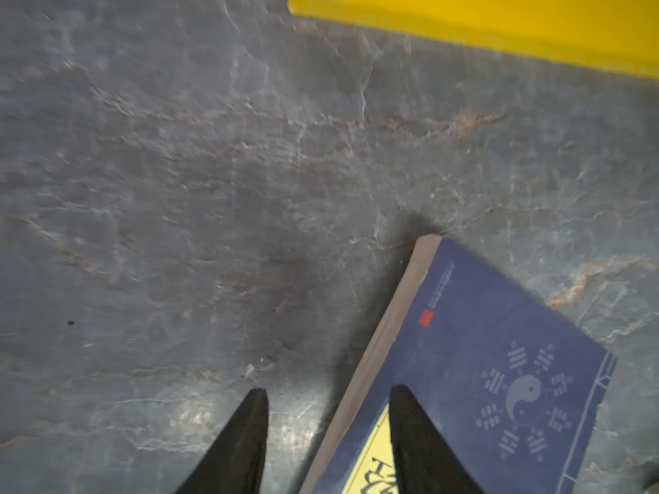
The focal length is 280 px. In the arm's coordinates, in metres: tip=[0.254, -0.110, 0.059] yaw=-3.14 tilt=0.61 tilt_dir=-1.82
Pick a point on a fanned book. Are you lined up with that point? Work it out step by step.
Fanned book: at (506, 375)
Spot straight below the gripper: (305, 366)
Error right in the picture ≈ 0.102 m
Error up in the picture ≈ -0.006 m
Picture right, in the arm's axes = (cos(yaw), sin(yaw)) = (cos(-3.14), sin(-3.14)) = (-1.000, -0.002)
Picture up, in the arm's axes = (-sin(yaw), cos(yaw)) = (0.002, -1.000)
Move = error right × picture right + error up × picture up = 0.102 × (-1.000, -0.002) + (-0.006) × (0.002, -1.000) = (-0.102, 0.006) m
New position = tip + move = (0.254, -0.110) + (-0.102, 0.006) = (0.152, -0.104) m
Length of the move = √((-0.102)² + 0.006²) = 0.102 m
Lined up (within 0.02 m)? 0.102 ≥ 0.02, so no
